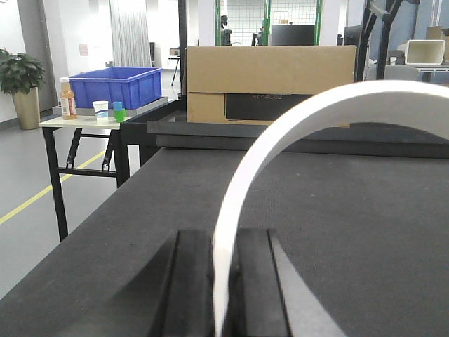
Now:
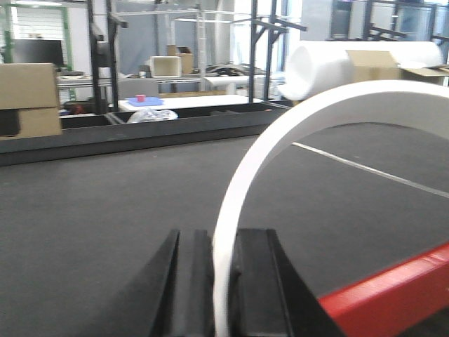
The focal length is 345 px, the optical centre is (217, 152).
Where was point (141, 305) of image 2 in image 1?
on the gripper
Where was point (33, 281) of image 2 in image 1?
[118, 271]
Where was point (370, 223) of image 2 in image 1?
out of view
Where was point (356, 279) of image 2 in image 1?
out of view
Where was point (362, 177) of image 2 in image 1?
out of view
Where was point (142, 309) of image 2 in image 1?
on the gripper
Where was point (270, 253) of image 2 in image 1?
on the gripper
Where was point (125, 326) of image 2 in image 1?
on the gripper
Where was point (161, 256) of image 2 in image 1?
on the gripper
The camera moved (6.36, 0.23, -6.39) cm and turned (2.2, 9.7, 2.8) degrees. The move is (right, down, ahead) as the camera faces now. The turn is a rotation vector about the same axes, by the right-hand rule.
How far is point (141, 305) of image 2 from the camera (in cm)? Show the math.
In image 1: it moves with the camera, so can't triangulate
Estimated depth ≈ 7.8 cm
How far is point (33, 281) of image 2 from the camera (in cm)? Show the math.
In image 1: (118, 271)
Lens distortion: small
With the camera's turn undone = (118, 271) rotated by (-2.2, -9.7, -2.8) degrees = (56, 301)
Disparity in x = 56 - 33 = 23 px
Pixels from centre = 56 - 217 = -161 px
Depth = (focal length * move right - pixels from centre * move ahead) / disparity = (345 * 6.36 - (-161) * (-6.39)) / 23 = (2194.2 - 1028.79) / 23 = 1165.41 / 23 = 50.7 cm
